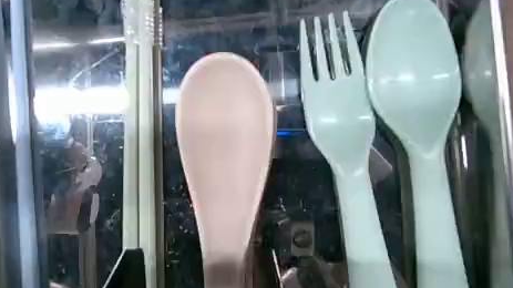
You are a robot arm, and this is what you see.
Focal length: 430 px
how far to the pale green spoon at (413, 81) from the fingertips
It may not be in the frame, in which case answer "n/a".
10.1 cm
Alignment to the pale green fork at (339, 114), two components please: lateral and vertical. It may not be in the frame, in which case answer "n/a".
Right 5.0 cm / up 5.5 cm
